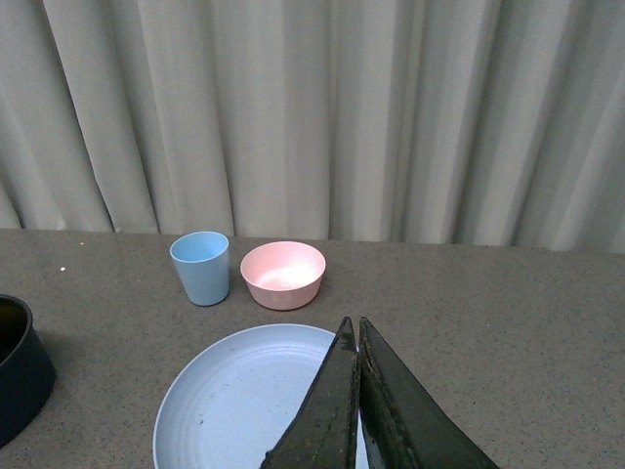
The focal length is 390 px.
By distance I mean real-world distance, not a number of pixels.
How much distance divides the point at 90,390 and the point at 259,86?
44.9 centimetres

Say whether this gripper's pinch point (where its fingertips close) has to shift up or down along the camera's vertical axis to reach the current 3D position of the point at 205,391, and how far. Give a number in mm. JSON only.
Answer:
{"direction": "down", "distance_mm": 138}

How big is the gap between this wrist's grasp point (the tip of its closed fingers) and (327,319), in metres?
0.428

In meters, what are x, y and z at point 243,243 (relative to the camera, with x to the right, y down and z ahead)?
(-0.124, 0.008, 0.699)

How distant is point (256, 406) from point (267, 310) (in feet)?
0.525

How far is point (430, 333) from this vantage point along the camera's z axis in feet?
1.622

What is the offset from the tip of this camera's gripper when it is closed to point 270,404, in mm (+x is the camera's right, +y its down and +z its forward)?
(-51, 147, 299)

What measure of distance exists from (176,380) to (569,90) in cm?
66.3

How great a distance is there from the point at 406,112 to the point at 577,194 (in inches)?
12.04

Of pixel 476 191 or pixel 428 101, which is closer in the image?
pixel 428 101

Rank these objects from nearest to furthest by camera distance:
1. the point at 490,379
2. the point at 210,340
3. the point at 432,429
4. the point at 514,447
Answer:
the point at 432,429
the point at 514,447
the point at 490,379
the point at 210,340

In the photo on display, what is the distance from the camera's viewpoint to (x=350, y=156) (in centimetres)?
64.5

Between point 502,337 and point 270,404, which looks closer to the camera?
point 270,404

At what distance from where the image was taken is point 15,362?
365 millimetres

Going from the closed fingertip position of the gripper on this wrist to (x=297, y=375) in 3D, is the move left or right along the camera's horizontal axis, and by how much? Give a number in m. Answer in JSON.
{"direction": "left", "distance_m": 0.025}

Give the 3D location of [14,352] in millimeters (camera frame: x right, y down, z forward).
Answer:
(-282, 107, 364)

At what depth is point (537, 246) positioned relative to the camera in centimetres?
70.8

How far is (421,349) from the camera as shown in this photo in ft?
1.545

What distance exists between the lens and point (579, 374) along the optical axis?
0.439 m

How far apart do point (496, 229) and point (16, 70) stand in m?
0.794

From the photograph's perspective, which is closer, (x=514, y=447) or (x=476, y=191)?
(x=514, y=447)

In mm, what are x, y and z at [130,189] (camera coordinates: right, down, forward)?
(-312, -86, 663)

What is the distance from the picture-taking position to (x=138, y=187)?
0.667 m

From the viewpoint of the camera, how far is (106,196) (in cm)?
67.1

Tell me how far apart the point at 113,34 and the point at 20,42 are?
0.124 metres

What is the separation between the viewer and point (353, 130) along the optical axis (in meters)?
0.619

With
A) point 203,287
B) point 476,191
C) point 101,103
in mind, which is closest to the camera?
point 203,287
